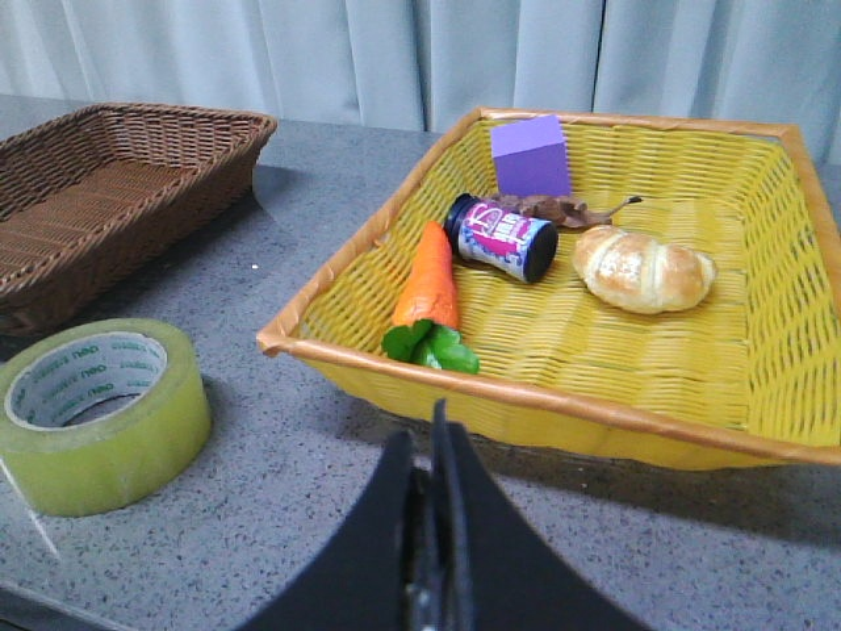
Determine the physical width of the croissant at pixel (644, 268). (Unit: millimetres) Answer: approx. 52 millimetres
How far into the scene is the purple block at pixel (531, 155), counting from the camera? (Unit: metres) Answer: approx. 0.532 metres
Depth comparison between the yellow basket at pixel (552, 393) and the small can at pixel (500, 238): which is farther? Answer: the small can
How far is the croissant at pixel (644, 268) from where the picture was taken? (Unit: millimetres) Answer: approx. 424 millimetres
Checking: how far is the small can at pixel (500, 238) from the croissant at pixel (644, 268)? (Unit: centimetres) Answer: approx. 10.4 centimetres
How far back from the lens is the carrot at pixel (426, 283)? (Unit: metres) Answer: approx. 0.416 metres
